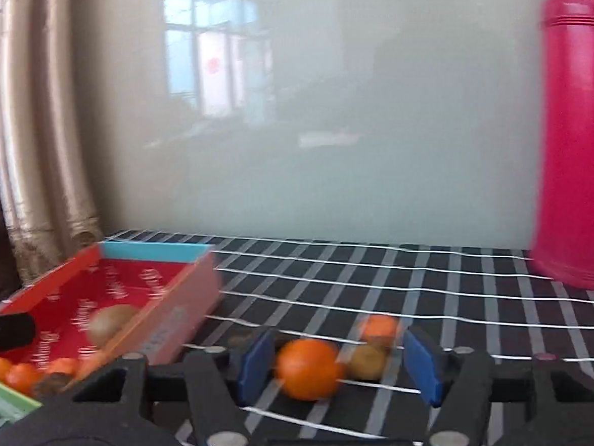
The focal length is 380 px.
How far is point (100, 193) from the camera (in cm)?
66.2
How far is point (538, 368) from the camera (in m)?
0.078
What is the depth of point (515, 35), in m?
0.376
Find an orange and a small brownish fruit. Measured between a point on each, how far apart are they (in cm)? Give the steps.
Orange: at (308, 368), depth ≈ 23.3 cm
Small brownish fruit: at (367, 360), depth ≈ 25.3 cm
Gap in the image plane ≈ 3.9 cm
Depth gap = 25.3 − 23.3 = 2.0 cm
Straight-line distance = √(gap in the image plane² + depth gap²) = √(3.9² + 2.0²) = 4.4 cm
